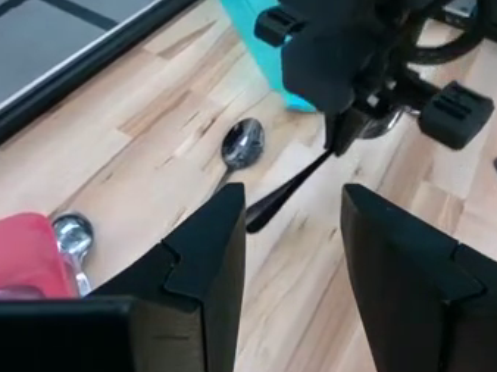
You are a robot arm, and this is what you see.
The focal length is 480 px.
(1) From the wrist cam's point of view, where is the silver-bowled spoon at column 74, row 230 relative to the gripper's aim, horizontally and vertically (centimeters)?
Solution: left: 15.5 centimetres / down: 16.1 centimetres
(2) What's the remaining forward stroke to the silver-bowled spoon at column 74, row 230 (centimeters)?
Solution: roughly 23.9 centimetres
